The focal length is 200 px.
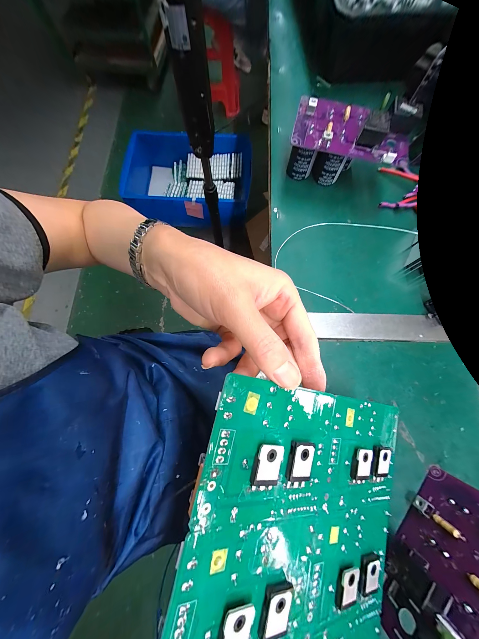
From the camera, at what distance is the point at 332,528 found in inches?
5.22

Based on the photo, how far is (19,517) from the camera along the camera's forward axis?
0.126 metres

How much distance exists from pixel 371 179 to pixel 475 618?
443 mm

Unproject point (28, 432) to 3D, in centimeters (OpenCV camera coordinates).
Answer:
(-14.6, 7.8, 14.1)

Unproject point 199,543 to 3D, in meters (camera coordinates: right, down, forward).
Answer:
(-0.018, 0.103, 0.093)

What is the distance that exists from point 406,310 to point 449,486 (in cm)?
17.7

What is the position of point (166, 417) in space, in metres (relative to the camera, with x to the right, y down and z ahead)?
(-0.105, 0.141, 0.293)

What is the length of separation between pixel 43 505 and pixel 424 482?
13.15 inches

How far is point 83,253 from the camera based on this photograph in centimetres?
24.8

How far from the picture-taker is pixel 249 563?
0.104 metres

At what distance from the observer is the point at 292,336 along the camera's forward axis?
0.462 feet

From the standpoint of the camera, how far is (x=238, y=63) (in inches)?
51.42

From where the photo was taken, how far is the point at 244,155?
3.785ft

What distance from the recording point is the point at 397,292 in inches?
10.04

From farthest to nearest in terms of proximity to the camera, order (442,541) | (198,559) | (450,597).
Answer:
(442,541), (450,597), (198,559)

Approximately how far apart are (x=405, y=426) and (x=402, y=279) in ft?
0.571

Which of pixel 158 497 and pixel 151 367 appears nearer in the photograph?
pixel 158 497

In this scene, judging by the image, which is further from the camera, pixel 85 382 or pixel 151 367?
pixel 151 367

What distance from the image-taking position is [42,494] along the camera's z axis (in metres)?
0.141

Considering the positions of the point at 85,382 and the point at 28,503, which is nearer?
the point at 28,503

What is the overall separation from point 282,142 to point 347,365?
0.347 m

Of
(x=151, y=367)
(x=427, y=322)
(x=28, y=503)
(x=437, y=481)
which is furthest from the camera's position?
(x=151, y=367)

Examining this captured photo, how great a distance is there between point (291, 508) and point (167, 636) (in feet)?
0.236
